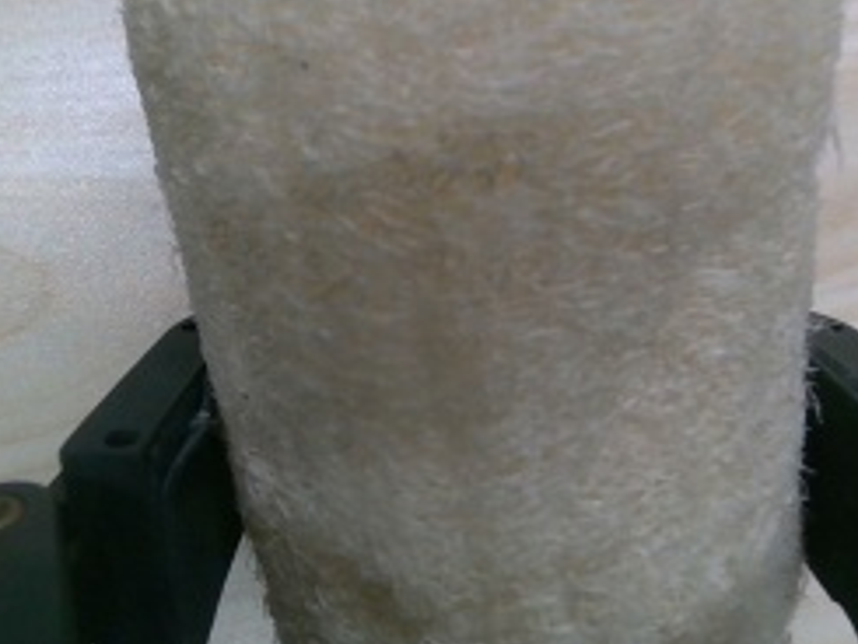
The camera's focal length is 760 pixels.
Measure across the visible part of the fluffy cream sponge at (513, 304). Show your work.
Actual size ≈ 5.2 cm
Edge pixels: (197, 304), (807, 304)
Size in the image = 807 − 197 = 610 px
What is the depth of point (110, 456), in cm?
6.7
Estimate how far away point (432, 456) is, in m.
0.06
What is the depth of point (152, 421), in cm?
7.2
